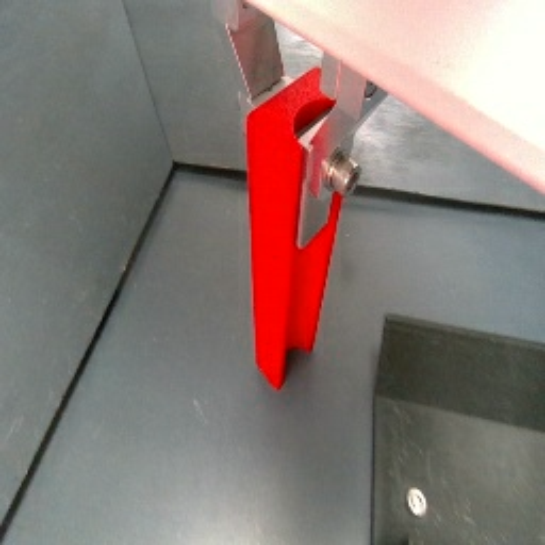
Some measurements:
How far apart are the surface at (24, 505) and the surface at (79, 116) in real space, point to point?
8.6 in

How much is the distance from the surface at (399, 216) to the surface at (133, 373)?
9.5 in

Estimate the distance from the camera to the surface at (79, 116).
10.9 in

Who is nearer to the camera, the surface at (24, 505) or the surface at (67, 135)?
the surface at (24, 505)

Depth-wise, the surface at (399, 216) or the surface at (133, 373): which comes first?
the surface at (133, 373)

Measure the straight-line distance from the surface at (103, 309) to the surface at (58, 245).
1.9 in

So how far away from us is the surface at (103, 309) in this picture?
10.1 in

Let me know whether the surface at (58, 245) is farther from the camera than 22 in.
no

